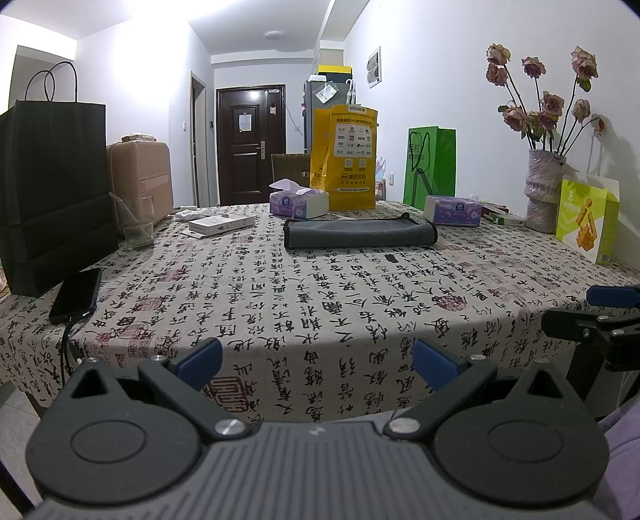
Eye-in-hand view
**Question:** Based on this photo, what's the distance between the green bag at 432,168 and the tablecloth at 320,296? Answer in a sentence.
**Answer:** The distance separating the green bag at 432,168 and the tablecloth at 320,296 is roughly 66.1 cm.

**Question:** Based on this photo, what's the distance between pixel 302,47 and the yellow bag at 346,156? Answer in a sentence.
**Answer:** The distance separating pixel 302,47 and the yellow bag at 346,156 is roughly 433.1 cm.

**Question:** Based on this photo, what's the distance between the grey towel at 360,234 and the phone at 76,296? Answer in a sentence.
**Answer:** The distance separating the grey towel at 360,234 and the phone at 76,296 is roughly 47.8 cm.

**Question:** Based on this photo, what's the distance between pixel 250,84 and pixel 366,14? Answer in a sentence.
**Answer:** The distance separating pixel 250,84 and pixel 366,14 is roughly 265.1 cm.

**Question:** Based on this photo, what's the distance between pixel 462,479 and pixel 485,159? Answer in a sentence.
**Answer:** The distance separating pixel 462,479 and pixel 485,159 is roughly 135.0 cm.

